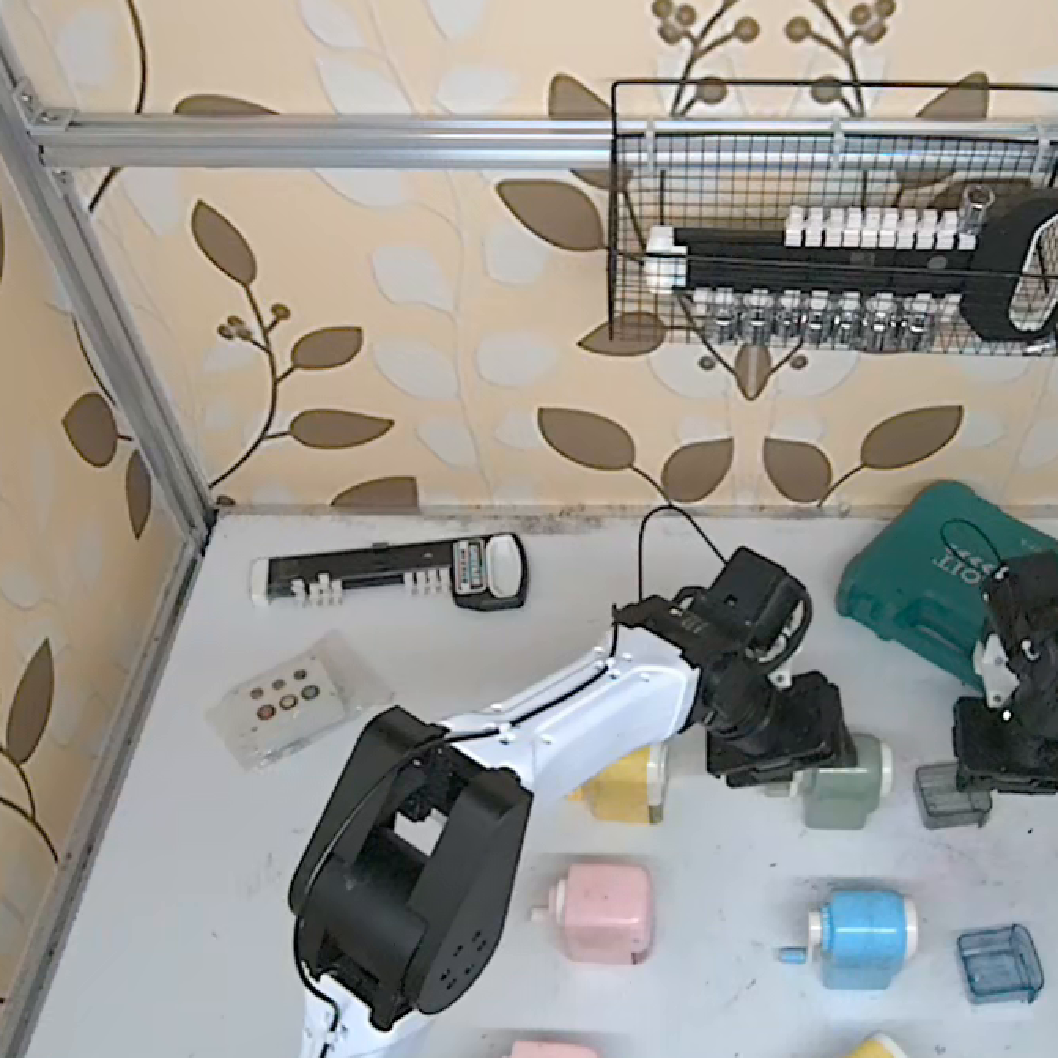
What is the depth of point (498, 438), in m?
1.192
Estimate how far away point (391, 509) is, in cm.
125.1
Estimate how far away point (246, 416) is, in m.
1.176
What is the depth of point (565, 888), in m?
0.880
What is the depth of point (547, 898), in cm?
88.5
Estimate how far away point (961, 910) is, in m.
0.957
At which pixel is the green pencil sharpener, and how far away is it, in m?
(838, 799), 0.956 m
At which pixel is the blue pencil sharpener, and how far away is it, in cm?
(857, 937), 85.0 cm
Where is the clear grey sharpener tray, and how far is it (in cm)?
(942, 806), 100.0 cm
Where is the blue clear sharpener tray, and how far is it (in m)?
(1002, 965), 0.920 m
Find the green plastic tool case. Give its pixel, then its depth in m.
(947, 565), 1.113 m
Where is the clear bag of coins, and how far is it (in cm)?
(328, 684), 105.8 cm
